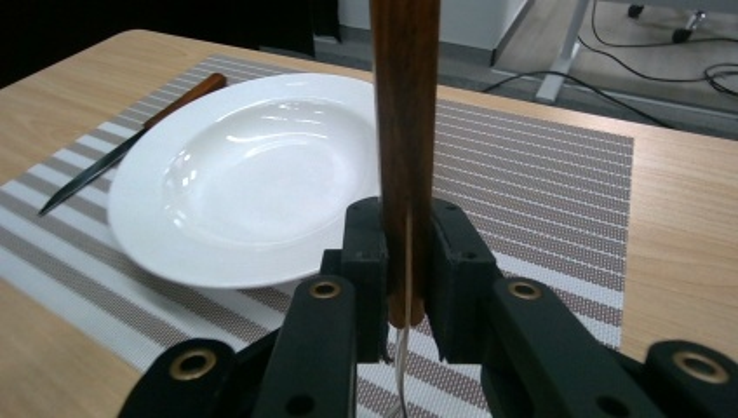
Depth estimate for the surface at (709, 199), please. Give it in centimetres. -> around 24.8 cm
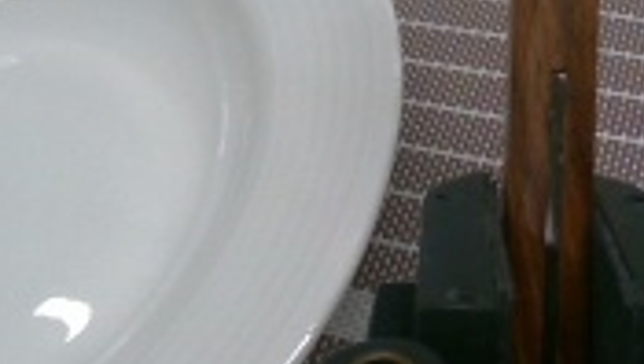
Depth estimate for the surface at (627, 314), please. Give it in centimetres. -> around 7.0 cm
